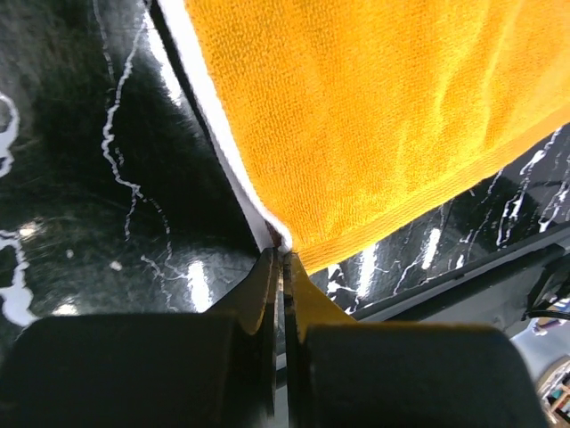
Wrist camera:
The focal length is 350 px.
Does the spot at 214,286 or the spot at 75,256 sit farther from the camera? The spot at 214,286.
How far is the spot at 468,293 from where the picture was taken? 28 centimetres.
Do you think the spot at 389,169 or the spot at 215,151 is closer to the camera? The spot at 215,151.
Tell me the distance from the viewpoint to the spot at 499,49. 15 centimetres.
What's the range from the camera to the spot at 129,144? 10 centimetres.
